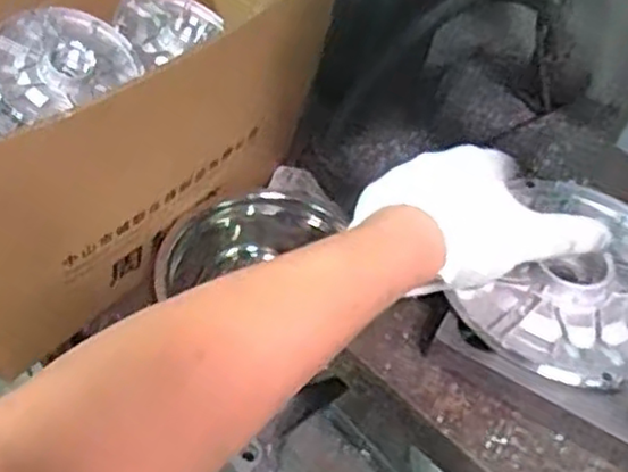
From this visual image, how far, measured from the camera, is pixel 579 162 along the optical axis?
56.6cm

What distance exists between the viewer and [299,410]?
0.686 metres

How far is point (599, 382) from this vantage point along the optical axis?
424mm

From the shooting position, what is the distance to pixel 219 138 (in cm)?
74.0

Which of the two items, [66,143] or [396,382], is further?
[66,143]

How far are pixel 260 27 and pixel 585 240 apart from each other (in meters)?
0.334

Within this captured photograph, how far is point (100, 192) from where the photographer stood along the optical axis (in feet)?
2.087

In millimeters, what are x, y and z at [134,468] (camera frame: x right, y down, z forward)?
(-77, 97, 313)

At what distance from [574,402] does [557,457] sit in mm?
30

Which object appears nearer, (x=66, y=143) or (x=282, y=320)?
(x=282, y=320)

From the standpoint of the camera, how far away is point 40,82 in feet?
1.937

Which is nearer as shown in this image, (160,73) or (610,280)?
(610,280)

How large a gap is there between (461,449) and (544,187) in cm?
17.8

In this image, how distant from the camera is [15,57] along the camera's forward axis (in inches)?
23.24

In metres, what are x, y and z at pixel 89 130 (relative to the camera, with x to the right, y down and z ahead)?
(-0.177, -0.083, 0.566)

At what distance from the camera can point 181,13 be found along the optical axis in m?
0.729

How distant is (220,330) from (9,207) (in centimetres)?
31.4

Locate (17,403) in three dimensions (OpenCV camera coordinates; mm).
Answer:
(-125, 70, 302)

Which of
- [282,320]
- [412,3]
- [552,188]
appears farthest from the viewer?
[412,3]

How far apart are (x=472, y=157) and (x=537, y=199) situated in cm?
6.3

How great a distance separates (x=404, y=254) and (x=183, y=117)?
13.21 inches

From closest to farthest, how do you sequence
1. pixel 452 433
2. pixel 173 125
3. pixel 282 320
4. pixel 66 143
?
1. pixel 282 320
2. pixel 452 433
3. pixel 66 143
4. pixel 173 125

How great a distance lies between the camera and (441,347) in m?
0.437
